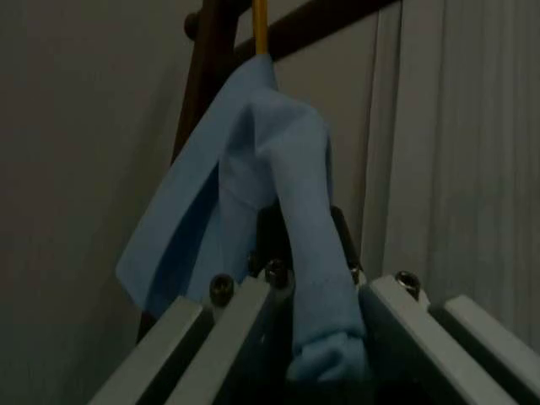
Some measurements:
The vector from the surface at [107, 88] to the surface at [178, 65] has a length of 10.1 cm.
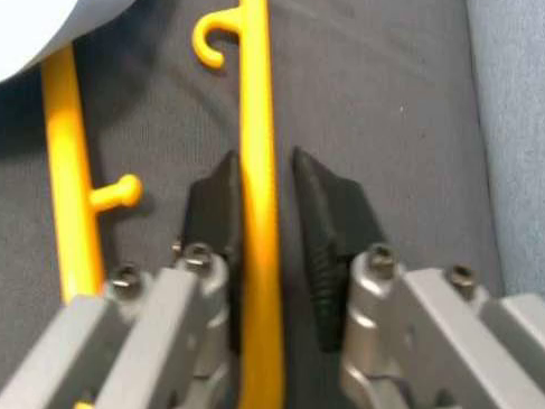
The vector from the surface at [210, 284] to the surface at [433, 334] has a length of 4.6 cm.
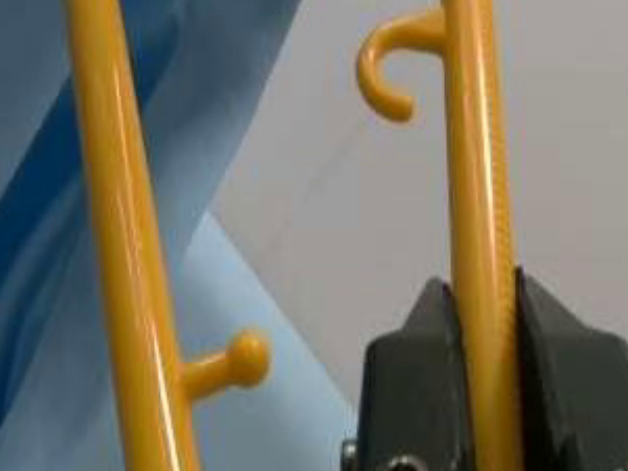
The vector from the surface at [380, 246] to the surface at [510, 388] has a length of 60.2 cm.
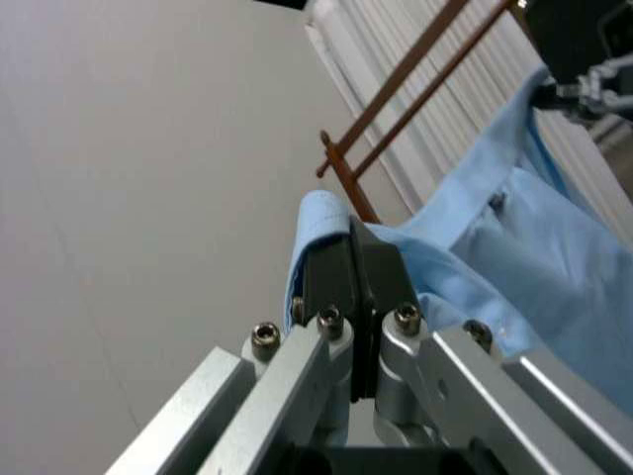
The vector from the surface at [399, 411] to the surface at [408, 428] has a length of 0.5 cm.
